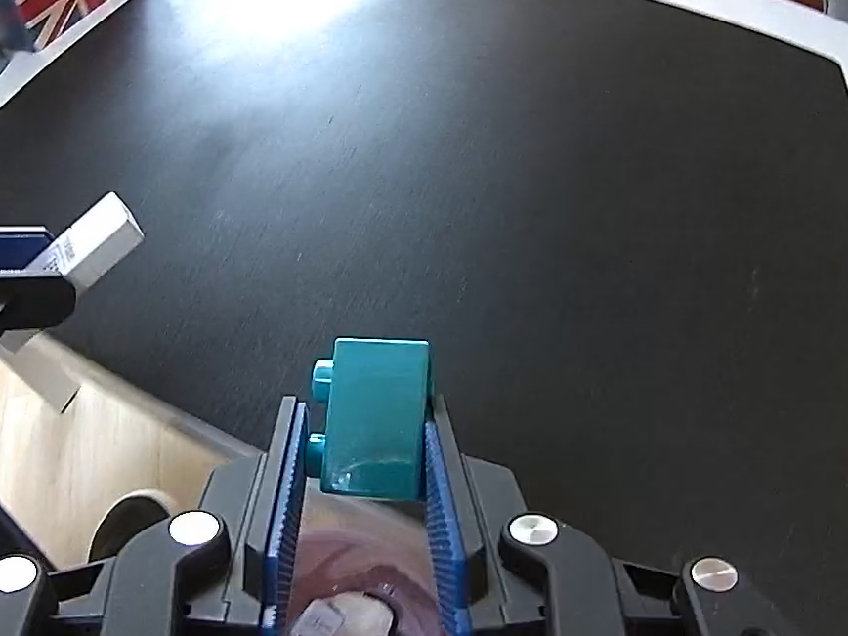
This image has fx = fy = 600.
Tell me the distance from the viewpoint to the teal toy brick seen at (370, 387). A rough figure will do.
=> Around 5 in
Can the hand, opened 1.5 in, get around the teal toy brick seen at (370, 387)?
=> Yes
